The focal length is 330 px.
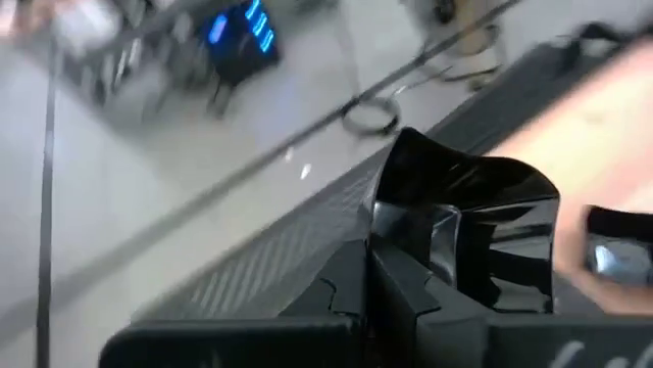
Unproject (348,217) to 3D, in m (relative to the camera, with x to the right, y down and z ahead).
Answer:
(0.018, 0.027, 0.303)

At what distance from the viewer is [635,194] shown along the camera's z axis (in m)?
0.398

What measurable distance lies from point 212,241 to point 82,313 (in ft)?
2.284

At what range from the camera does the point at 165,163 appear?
2.009 metres

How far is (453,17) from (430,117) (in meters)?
0.512

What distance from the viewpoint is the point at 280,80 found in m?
2.187

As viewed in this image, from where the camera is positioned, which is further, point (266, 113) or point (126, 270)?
point (266, 113)

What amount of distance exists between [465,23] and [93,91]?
2310mm

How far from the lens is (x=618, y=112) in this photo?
1.527ft

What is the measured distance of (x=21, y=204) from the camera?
2.133 meters

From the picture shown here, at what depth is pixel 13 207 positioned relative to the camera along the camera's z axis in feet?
7.045

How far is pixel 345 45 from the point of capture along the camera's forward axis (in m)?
2.216

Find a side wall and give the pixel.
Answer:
[408,240]

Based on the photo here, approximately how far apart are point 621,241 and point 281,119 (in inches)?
69.49

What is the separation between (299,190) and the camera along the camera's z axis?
161.1 cm

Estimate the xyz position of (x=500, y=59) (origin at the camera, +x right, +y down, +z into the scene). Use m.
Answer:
(0.910, -0.675, 1.740)

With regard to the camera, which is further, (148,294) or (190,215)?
(190,215)

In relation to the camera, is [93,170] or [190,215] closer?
[190,215]
